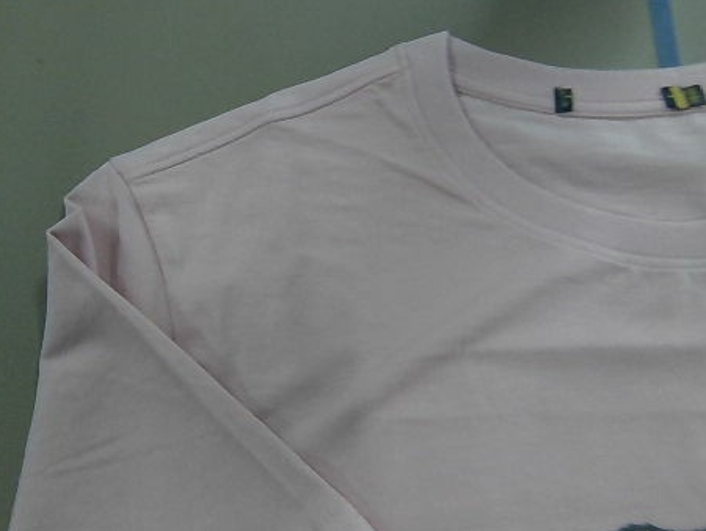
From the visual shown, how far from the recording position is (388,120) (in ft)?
1.020

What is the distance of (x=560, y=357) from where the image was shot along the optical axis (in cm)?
27.7

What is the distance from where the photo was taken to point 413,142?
1.009 ft

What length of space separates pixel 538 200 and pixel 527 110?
0.138 ft

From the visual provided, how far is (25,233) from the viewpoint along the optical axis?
291 mm

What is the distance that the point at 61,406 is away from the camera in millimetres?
266

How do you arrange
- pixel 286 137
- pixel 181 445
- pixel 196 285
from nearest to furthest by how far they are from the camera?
pixel 181 445 < pixel 196 285 < pixel 286 137

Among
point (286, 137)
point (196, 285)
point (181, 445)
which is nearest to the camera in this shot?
point (181, 445)

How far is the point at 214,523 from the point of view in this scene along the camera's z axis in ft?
0.833

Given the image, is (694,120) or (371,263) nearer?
(371,263)

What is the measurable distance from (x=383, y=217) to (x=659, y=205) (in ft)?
0.369

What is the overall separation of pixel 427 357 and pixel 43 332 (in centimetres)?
14.7

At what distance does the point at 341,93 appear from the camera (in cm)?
31.5

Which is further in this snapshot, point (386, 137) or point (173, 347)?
point (386, 137)

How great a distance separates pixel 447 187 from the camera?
30.0cm

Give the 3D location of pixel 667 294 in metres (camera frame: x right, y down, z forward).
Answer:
(0.122, 0.011, 0.287)

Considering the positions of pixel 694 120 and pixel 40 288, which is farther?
pixel 694 120

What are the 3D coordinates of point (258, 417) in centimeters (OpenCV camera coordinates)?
(-3.5, 5.5, 26.7)

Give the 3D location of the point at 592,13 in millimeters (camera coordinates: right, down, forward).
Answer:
(108, -114, 332)

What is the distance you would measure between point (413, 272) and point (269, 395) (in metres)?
0.073

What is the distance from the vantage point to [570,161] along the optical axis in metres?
0.306

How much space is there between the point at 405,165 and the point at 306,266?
0.197 ft
